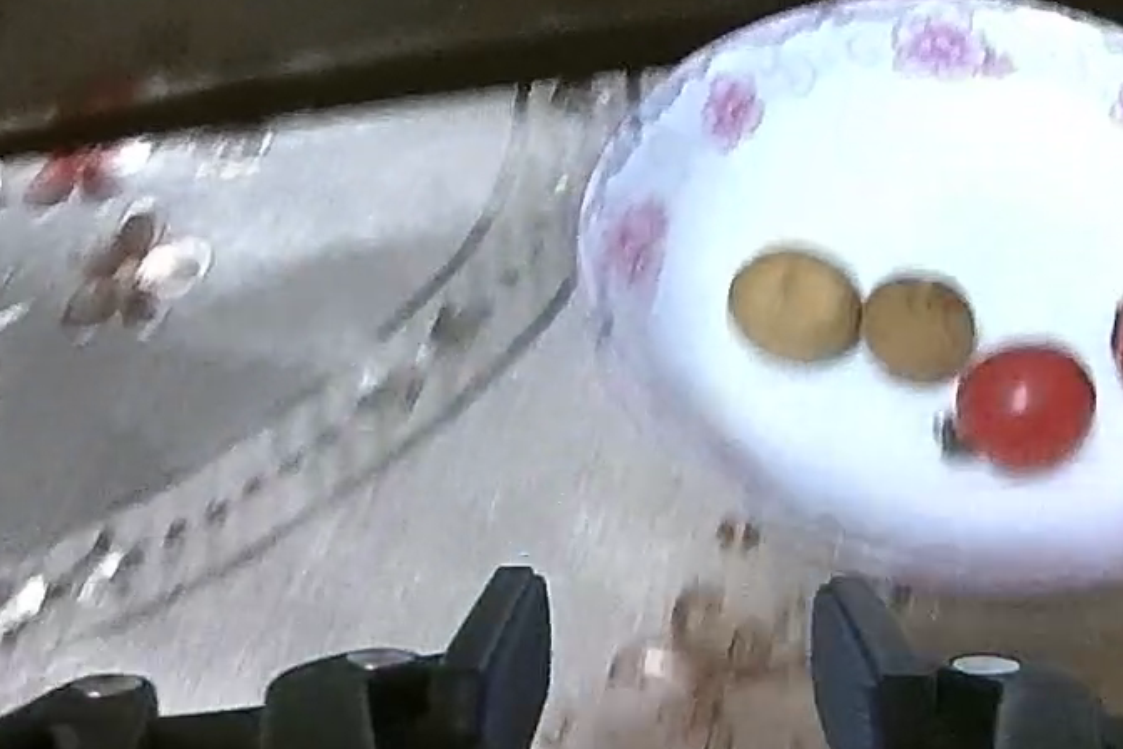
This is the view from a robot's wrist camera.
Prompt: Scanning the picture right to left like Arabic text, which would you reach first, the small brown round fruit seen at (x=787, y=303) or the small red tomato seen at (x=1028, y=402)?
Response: the small red tomato

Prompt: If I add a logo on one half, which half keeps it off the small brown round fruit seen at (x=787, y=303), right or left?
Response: left

